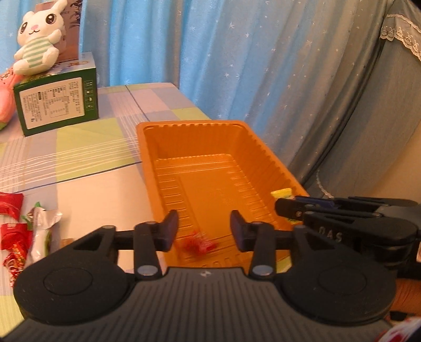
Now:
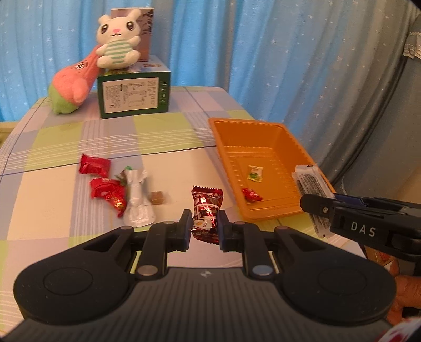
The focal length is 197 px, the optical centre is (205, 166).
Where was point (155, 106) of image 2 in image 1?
[82, 113]
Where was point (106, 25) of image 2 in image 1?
[26, 23]
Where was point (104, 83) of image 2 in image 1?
[21, 93]
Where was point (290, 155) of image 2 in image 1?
[255, 163]
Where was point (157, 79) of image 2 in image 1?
[79, 79]
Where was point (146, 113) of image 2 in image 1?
[73, 123]
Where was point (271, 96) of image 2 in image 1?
[230, 89]
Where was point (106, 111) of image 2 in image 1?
[27, 126]
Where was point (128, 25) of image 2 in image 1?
[48, 18]
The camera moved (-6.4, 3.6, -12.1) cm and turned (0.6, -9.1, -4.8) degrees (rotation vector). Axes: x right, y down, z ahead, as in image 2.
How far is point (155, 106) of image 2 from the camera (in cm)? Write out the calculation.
Same point in image 1: (82, 113)
Lens distortion: too large to triangulate
Depth by eye ≈ 53.3 cm
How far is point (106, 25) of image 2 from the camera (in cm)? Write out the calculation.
Same point in image 1: (26, 23)
Lens distortion: too large to triangulate
Depth by eye ≈ 37.5 cm
